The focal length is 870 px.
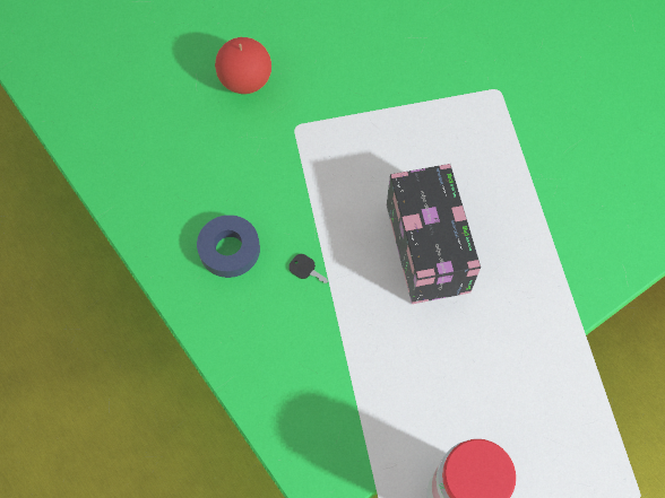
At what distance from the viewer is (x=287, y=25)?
1.141m

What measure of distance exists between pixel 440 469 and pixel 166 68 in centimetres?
61.9

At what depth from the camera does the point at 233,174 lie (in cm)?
105.1

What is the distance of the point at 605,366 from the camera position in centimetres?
163.4

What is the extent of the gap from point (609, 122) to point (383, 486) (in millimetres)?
528

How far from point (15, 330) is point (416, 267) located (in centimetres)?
102.7

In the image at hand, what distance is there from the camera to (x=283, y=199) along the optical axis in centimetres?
103.8

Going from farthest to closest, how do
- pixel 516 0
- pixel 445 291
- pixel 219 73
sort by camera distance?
pixel 516 0 → pixel 219 73 → pixel 445 291

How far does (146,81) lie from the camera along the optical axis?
110.5cm

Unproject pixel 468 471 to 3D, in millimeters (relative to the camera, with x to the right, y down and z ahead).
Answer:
(121, 198, 775)

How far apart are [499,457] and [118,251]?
0.495 meters

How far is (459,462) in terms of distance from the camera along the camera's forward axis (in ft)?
2.552

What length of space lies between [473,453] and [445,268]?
213mm

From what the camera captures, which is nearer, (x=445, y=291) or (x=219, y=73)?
(x=445, y=291)

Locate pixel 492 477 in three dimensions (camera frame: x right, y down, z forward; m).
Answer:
(0.142, 0.203, 0.773)

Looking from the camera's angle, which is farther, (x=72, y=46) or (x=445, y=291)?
(x=72, y=46)

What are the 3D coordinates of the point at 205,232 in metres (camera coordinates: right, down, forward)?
(-0.145, -0.019, 0.999)

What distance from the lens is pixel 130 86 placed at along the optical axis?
1103 mm

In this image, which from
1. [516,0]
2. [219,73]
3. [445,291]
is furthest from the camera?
[516,0]

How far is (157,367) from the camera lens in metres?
1.635

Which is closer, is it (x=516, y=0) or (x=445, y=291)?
(x=445, y=291)

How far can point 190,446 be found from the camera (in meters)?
1.575

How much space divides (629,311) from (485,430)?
862 mm
